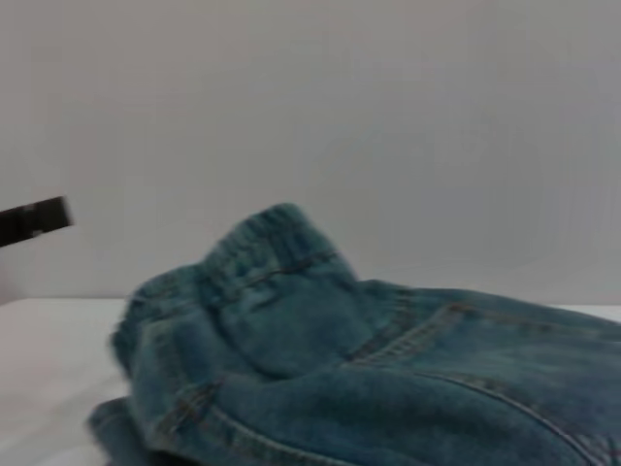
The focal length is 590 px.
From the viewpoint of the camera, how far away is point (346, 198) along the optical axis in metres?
0.465

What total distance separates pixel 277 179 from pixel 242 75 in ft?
0.288

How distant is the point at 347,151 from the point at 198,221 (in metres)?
0.178

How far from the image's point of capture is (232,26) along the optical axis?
462mm

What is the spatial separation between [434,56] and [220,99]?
0.186m

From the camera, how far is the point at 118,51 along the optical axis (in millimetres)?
526

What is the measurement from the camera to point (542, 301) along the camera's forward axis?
415 millimetres

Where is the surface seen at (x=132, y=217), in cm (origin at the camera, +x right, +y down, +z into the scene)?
(-18.7, -1.6, 59.8)

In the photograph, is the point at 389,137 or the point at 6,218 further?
the point at 389,137

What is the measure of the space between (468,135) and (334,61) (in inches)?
4.38

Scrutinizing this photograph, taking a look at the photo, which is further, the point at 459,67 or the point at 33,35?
the point at 33,35

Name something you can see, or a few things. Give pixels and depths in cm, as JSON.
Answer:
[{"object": "black bar", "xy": [34, 221], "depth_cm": 31.8}]

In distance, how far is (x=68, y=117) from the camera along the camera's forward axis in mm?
588

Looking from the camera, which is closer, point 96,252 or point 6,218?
point 6,218

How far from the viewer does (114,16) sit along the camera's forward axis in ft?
1.679

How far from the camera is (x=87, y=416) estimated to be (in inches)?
15.48

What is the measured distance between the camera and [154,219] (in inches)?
22.92

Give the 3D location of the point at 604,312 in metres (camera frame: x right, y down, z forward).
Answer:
(0.189, 0.052, 0.390)
